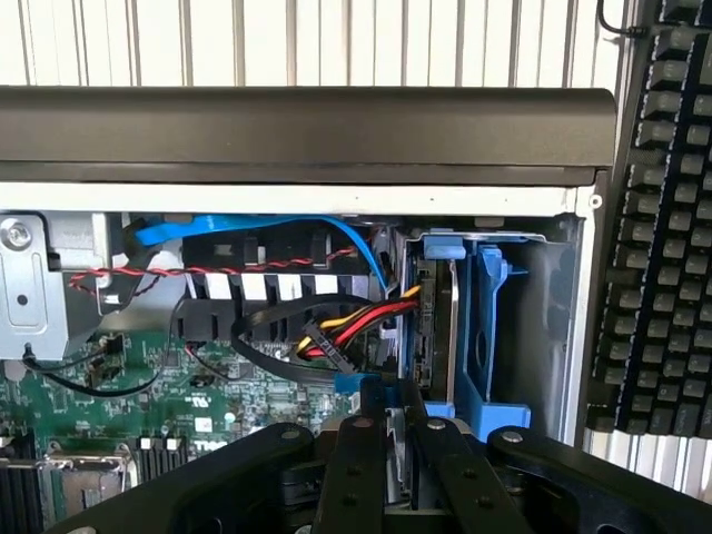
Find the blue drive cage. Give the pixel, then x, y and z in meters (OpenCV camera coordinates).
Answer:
(488, 334), at (0.066, 0.031, 0.217)

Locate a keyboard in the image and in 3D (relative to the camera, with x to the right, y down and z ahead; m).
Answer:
(656, 223), at (0.212, -0.034, 0.304)

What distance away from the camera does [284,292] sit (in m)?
0.248

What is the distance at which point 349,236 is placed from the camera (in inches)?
8.85

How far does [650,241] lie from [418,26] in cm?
22.8

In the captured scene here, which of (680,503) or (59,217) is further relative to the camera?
(59,217)

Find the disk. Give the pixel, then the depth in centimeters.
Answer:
[439, 323], 19.1 centimeters

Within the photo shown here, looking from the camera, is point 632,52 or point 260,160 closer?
point 260,160

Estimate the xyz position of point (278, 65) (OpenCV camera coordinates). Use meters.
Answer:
(-0.058, -0.155, 0.327)

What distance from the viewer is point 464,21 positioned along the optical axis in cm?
31.9

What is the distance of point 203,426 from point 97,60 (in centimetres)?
29.4

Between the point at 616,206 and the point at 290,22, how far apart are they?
275 millimetres

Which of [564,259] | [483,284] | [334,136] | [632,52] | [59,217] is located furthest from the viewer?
[632,52]

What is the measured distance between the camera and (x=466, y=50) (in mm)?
322

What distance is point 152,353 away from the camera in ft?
1.121

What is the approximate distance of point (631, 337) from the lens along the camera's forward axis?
0.324 meters

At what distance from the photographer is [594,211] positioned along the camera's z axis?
0.542 ft

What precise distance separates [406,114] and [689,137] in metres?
0.241

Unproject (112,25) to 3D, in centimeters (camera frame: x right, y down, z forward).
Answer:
(-18.2, -18.5, 32.4)

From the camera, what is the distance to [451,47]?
32.2cm
